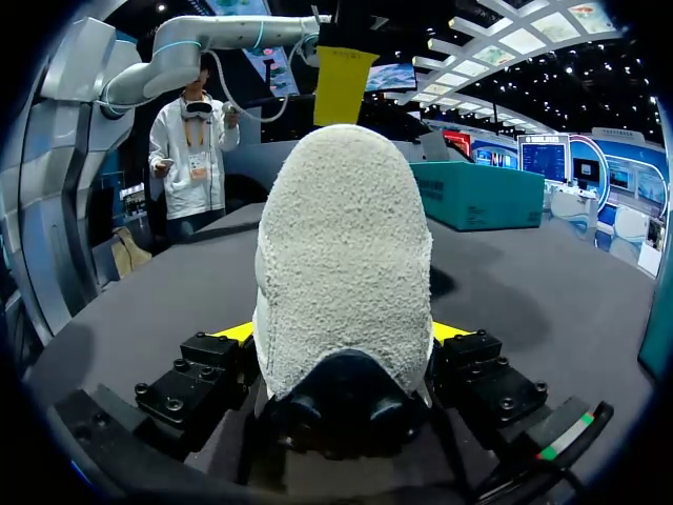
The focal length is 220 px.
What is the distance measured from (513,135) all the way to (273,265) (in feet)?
27.060

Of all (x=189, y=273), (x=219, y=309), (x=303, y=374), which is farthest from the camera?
(x=189, y=273)

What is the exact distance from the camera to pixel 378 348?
6.1 centimetres

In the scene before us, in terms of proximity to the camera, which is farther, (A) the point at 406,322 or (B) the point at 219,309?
(B) the point at 219,309

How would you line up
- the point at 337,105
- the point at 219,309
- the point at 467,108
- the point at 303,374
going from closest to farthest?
the point at 303,374 < the point at 337,105 < the point at 219,309 < the point at 467,108

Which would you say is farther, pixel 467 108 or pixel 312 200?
pixel 467 108

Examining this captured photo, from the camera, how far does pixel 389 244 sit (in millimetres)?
66

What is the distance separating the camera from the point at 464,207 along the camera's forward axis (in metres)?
0.394

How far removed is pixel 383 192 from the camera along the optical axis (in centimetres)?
6.6

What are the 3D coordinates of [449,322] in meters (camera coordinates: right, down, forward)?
(0.089, 0.066, 0.161)

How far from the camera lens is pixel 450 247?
1.071ft

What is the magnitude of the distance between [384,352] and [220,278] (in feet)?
0.839

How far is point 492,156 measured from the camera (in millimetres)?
5360

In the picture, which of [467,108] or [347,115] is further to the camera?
[467,108]

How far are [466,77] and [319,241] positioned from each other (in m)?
7.413

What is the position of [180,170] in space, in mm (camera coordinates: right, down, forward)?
(-769, -340, 822)

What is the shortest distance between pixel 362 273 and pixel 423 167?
0.567 metres

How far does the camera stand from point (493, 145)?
5.314 meters

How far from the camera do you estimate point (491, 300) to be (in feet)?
0.590

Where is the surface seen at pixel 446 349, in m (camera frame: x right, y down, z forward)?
(0.041, 0.042, 0.073)

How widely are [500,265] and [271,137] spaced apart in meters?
2.776

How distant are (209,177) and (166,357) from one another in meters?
1.085

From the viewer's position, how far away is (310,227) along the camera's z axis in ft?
0.216
